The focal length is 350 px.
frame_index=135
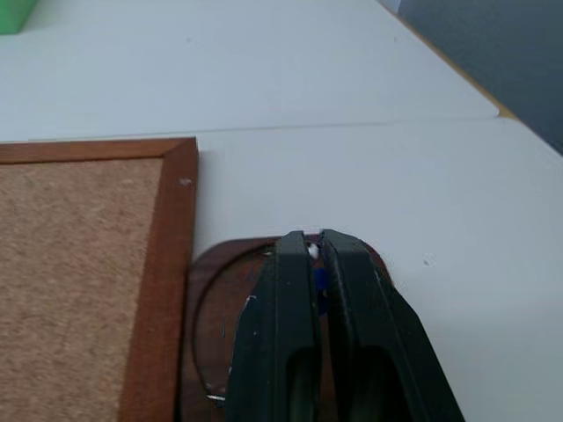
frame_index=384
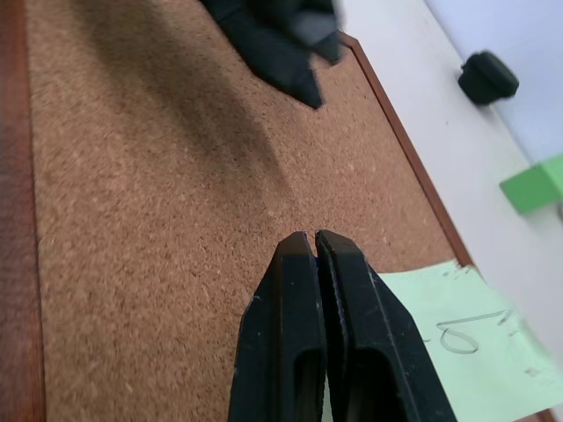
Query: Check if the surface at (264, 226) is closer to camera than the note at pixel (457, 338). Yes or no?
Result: yes
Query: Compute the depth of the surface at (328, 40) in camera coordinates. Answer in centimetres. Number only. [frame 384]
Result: 12.6
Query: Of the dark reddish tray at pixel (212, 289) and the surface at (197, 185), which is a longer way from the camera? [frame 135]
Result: surface at (197, 185)
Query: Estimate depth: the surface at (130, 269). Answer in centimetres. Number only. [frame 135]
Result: 15.6
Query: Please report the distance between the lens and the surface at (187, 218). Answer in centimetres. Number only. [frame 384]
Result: 14.3
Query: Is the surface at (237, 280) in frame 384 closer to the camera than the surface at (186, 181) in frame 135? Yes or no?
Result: yes
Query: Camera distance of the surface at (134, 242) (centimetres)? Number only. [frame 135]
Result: 16.6
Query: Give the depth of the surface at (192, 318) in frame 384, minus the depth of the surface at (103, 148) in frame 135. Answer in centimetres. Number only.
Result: -8.8
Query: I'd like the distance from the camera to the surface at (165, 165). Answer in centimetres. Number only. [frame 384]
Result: 14.9
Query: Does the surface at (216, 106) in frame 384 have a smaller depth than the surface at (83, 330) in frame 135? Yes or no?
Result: no
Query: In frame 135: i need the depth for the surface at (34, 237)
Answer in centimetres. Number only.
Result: 16.5
